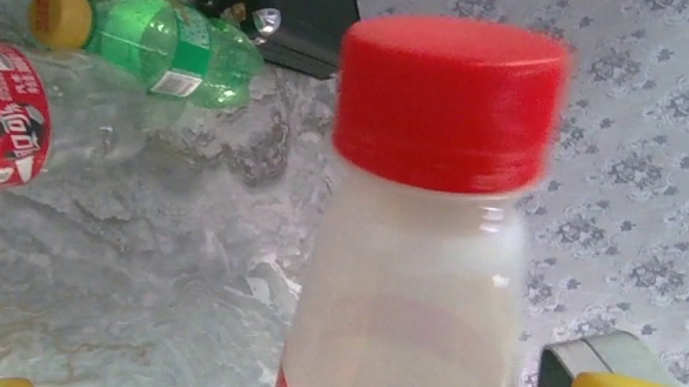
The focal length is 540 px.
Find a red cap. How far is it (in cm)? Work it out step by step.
Pixel: (448, 105)
Edges: (340, 89), (555, 119)
Apparent size = √((555 - 340)² + (119 - 89)²) = 217 px
Physical size ≈ 2.8 cm
Distance = focal length × physical size / apparent size = 540 × 2.8 / 217 = 7.0 cm
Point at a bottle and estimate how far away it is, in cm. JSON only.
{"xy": [189, 57], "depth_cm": 31.3}
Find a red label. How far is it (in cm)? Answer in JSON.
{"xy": [7, 91], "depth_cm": 20.5}
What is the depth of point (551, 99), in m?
0.068
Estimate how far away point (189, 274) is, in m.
0.369
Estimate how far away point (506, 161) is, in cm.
6.8
